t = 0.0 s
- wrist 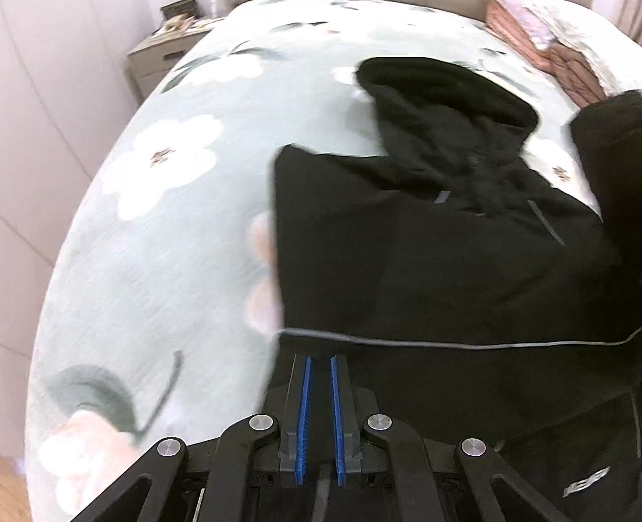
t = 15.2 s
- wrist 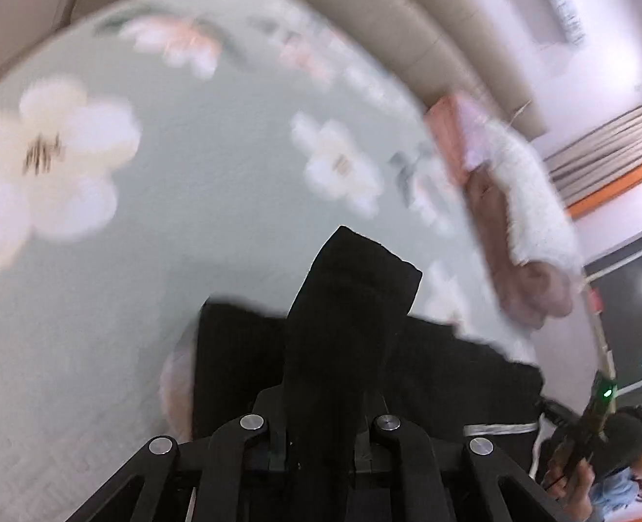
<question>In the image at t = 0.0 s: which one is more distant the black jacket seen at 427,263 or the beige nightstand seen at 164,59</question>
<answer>the beige nightstand</answer>
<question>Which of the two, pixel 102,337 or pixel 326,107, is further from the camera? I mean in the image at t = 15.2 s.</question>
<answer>pixel 326,107</answer>
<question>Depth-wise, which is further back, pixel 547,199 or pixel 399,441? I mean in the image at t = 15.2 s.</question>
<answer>pixel 547,199</answer>
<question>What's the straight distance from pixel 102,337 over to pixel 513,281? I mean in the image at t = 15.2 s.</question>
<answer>987 mm</answer>
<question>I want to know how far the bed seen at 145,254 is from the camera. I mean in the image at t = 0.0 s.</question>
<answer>288 mm</answer>
